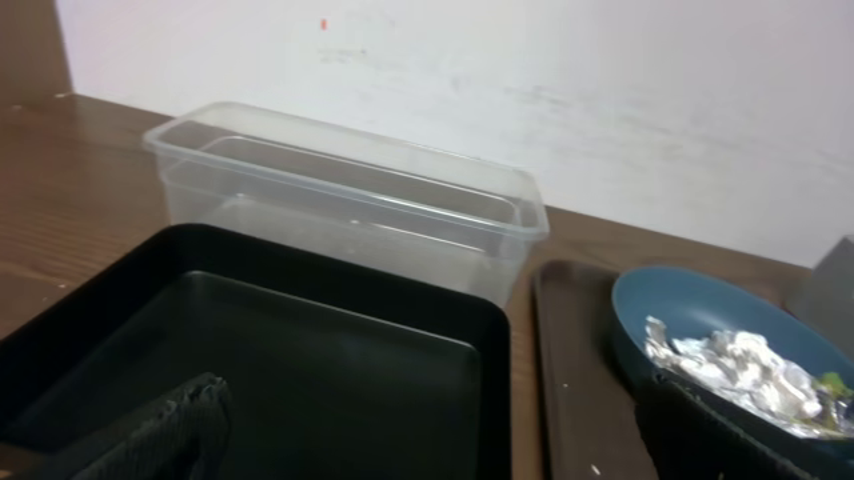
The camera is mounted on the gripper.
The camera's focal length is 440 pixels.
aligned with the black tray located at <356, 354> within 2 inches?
no
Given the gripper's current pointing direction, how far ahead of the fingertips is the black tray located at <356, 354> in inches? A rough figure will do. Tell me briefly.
The black tray located at <356, 354>: 7 inches.
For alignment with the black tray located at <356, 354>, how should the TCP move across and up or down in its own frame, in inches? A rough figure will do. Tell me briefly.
You'd move 2 inches left and 6 inches down.
